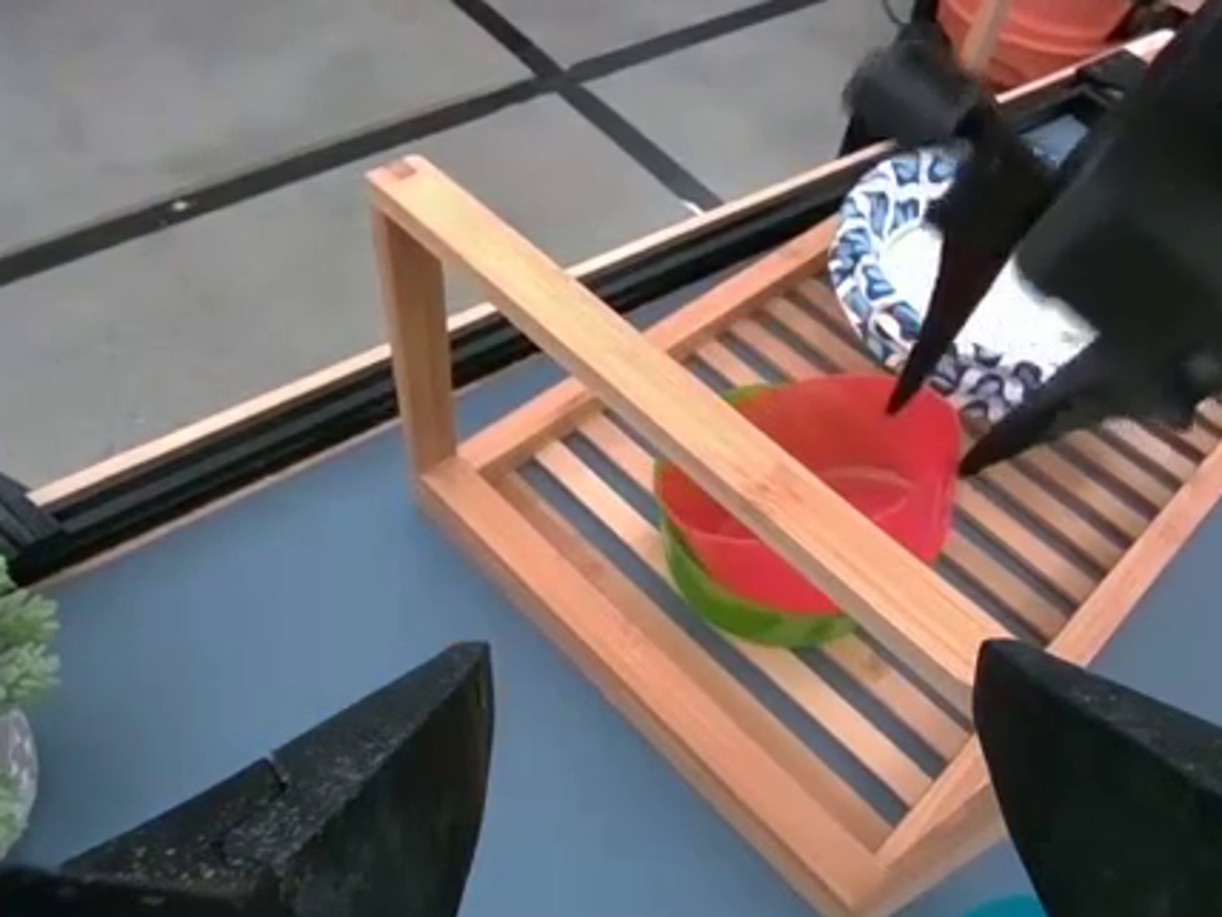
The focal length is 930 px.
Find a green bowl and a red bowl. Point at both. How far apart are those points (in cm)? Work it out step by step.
Green bowl: pixel (723, 609), depth ~ 36.2 cm
Red bowl: pixel (883, 455), depth ~ 37.5 cm
Difference in the image plane ~ 9.0 cm
Depth difference = 37.5 - 36.2 = 1.3 cm
Straight-line distance = sqrt(difference in the image plane**2 + depth difference**2) = sqrt(9.0**2 + 1.3**2) = 9.1 cm
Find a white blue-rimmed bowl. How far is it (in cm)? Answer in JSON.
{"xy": [983, 367], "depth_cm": 42.3}
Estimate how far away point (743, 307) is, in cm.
50.0
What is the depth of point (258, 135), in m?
2.100
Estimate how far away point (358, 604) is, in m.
0.381
